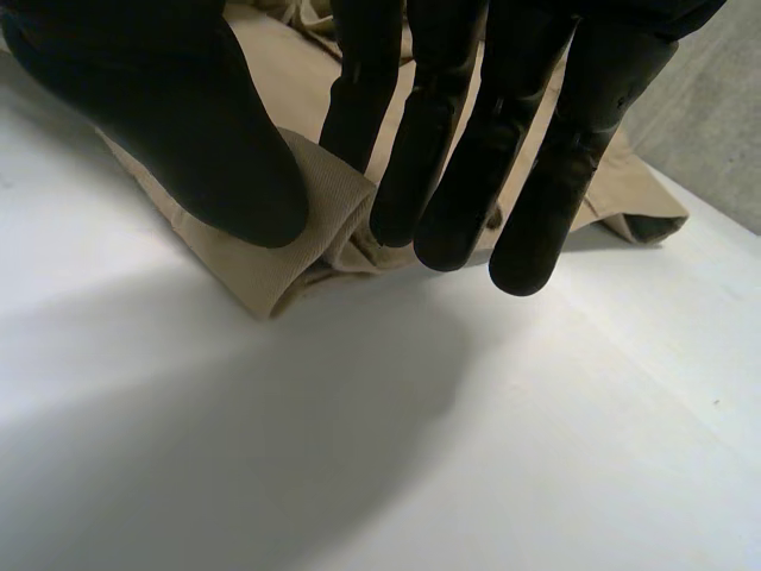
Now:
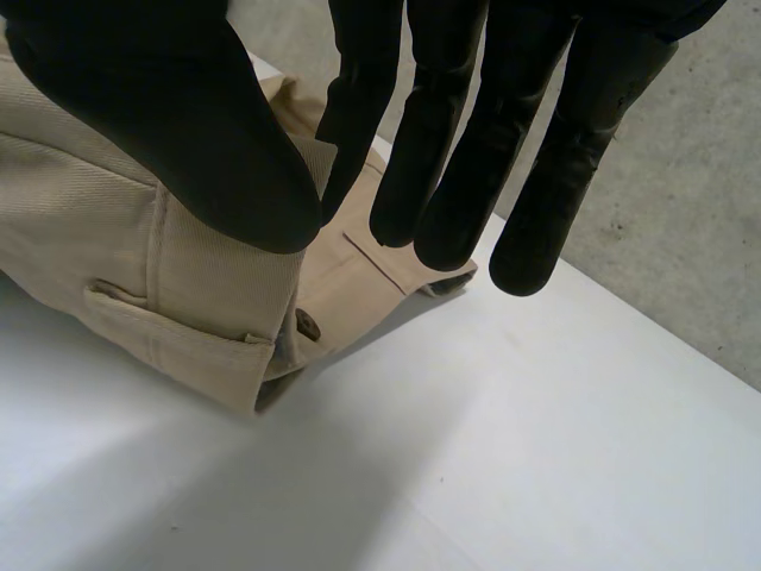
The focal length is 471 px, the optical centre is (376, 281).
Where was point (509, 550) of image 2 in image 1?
out of view
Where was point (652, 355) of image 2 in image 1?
out of view
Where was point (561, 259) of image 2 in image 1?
[744, 228]
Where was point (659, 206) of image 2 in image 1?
out of view
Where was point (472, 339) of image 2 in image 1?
[694, 284]
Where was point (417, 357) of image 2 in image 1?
[652, 289]
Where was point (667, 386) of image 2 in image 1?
out of view
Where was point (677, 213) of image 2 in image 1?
out of view
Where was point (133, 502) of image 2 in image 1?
[472, 360]
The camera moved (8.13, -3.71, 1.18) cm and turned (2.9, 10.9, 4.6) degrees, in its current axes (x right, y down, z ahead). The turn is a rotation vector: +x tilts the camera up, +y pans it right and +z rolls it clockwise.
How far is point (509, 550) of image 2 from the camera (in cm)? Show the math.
In image 1: out of view, so can't triangulate
Depth by eye ~ 19.7 cm
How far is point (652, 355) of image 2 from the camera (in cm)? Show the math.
In image 1: out of view, so can't triangulate
Depth by eye ~ 49.3 cm
